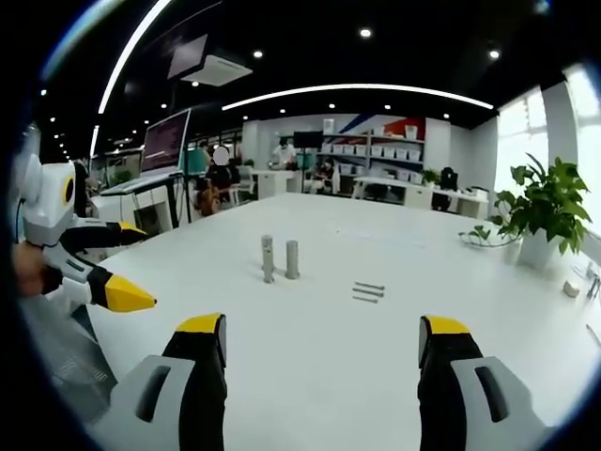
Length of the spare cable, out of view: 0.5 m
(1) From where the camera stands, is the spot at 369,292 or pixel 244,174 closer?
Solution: The spot at 369,292.
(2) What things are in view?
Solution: A white table with two grey cylinders, three screw-like rods and a potted plant, plus yellow-tipped grippers, a monitor and shelves.
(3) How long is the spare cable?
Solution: 0.5 m
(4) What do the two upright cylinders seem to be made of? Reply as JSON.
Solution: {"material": "metal"}
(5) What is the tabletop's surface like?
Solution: Plain, smooth white
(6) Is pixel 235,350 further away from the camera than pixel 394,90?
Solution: No.
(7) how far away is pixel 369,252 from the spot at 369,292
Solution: 6.2 inches.
